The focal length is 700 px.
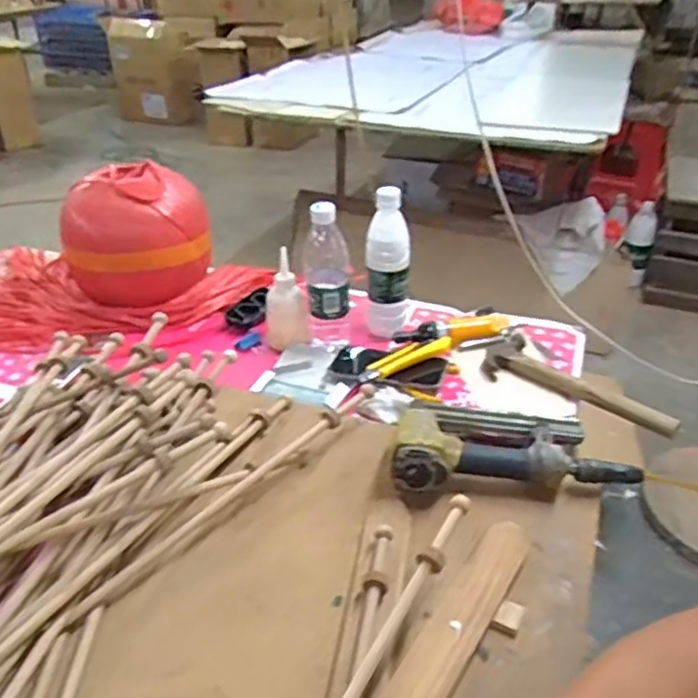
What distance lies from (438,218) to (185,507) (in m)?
1.63

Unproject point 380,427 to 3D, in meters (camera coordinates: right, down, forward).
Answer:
(0.039, 0.097, 0.862)

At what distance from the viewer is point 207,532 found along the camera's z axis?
708mm

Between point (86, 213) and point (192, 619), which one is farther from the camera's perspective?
point (86, 213)

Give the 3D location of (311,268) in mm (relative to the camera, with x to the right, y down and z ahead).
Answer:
(-52, -112, 968)

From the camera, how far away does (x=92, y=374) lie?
0.82 metres

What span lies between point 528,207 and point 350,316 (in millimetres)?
1217

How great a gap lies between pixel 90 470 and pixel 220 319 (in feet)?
1.44

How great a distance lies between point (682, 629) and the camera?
404 mm

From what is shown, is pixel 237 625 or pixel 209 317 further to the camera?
pixel 209 317

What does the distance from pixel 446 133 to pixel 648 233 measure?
2.284 ft

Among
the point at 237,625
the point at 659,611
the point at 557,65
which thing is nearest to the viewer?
the point at 237,625

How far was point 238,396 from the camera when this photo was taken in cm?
87.0

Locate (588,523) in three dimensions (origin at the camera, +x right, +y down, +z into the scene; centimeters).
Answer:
(25.9, 18.8, 75.2)

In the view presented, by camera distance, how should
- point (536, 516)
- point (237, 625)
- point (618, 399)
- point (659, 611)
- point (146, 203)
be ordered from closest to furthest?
point (237, 625) → point (536, 516) → point (618, 399) → point (146, 203) → point (659, 611)

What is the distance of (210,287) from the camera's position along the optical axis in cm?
110.0

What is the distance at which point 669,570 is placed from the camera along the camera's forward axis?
1.41 metres

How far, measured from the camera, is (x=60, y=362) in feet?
2.68

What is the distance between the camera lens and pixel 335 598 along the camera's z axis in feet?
2.17

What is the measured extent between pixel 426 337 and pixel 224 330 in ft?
0.98

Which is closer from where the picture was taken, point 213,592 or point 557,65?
point 213,592

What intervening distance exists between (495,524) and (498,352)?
306 millimetres

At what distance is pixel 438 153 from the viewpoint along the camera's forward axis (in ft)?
6.33
